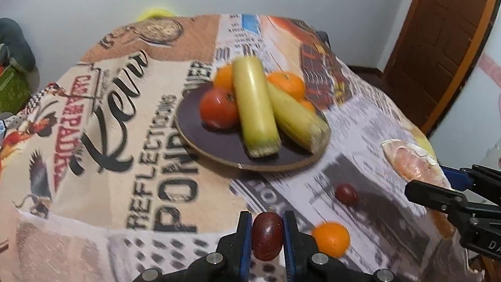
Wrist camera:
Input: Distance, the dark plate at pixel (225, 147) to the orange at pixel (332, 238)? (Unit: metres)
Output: 0.141 metres
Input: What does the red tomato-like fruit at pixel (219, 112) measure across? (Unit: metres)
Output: 0.042 metres
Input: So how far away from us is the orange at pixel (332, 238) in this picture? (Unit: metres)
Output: 0.157 metres
